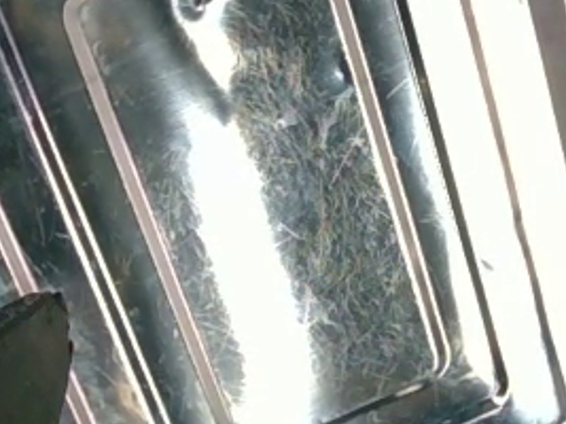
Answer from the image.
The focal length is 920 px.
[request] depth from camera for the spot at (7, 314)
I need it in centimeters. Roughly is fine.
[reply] 14
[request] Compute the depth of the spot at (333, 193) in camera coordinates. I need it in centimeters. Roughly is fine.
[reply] 33
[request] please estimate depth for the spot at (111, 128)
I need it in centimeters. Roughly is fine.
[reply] 30
